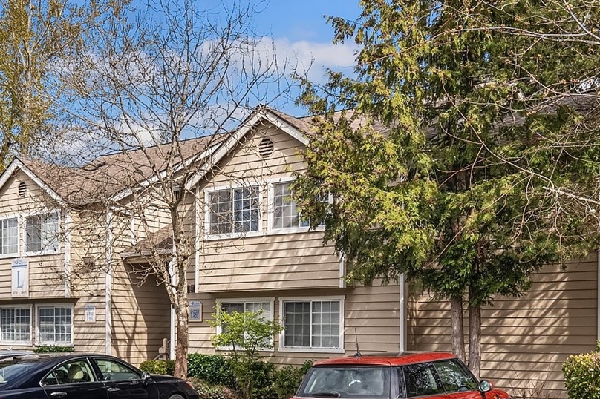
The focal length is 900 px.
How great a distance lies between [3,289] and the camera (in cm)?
2717

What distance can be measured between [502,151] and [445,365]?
394 centimetres

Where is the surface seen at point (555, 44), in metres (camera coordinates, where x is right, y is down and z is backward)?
(3.69, -2.26, -13.61)

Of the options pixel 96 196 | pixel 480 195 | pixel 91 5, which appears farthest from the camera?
pixel 91 5

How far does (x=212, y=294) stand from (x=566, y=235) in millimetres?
9692

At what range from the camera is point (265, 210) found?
21341 mm

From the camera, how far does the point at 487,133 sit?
15062mm

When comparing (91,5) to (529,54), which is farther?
(91,5)

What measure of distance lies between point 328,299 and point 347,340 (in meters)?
1.05

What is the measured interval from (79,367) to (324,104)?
20.9 ft

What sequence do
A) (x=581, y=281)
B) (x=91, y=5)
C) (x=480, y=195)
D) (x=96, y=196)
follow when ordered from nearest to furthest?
(x=480, y=195) < (x=581, y=281) < (x=96, y=196) < (x=91, y=5)

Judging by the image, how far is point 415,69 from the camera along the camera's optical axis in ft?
49.3

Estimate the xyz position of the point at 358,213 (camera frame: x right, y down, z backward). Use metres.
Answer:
(0.92, 0.22, -14.65)

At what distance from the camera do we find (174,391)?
15.4 meters

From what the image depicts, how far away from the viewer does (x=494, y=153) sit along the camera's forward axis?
12.8 meters

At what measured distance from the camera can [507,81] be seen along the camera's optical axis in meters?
13.6

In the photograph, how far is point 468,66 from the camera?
15241 mm

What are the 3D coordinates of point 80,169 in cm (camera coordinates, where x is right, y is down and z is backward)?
(-521, -71, -2111)

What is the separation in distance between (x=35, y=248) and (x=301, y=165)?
10.3m

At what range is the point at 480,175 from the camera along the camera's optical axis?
52.1ft

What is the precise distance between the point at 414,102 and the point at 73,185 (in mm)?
11069

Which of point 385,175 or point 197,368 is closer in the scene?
point 385,175

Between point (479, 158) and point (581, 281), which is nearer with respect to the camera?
point (479, 158)
